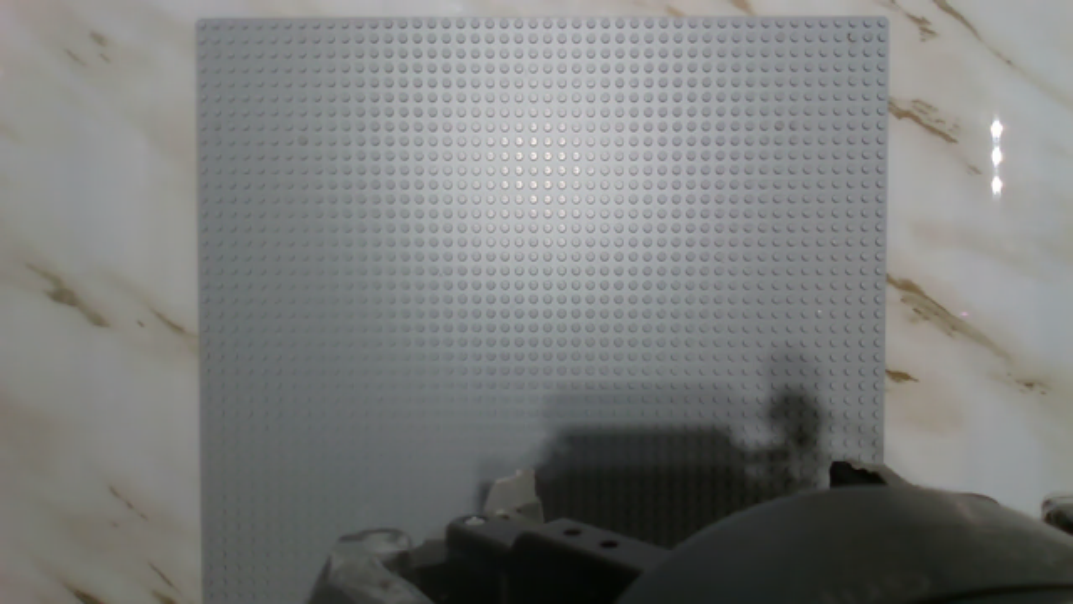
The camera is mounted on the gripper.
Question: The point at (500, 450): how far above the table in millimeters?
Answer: 0 mm

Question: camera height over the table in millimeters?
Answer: 424 mm

